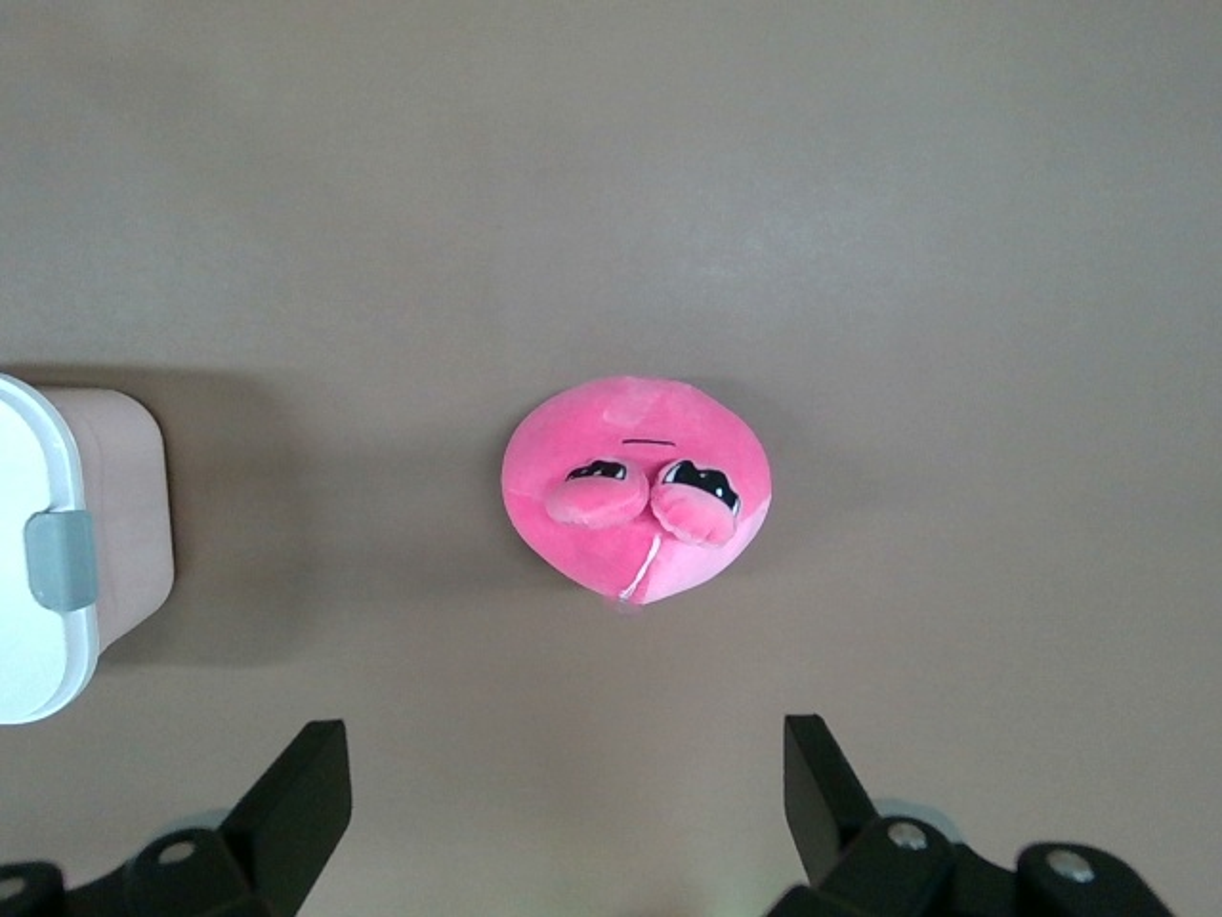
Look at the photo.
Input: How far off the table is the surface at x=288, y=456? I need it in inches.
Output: It's 0.0 in up.
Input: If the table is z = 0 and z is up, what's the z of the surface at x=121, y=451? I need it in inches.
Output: It's 2.9 in up.
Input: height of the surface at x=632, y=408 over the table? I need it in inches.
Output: It's 3.9 in up.
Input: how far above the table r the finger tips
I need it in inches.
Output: I'd estimate 17.4 in.
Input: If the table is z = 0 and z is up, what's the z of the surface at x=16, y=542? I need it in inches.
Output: Its height is 6.0 in.
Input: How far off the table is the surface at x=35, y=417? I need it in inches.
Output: It's 5.6 in up.
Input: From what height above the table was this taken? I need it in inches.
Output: It's 23.4 in up.
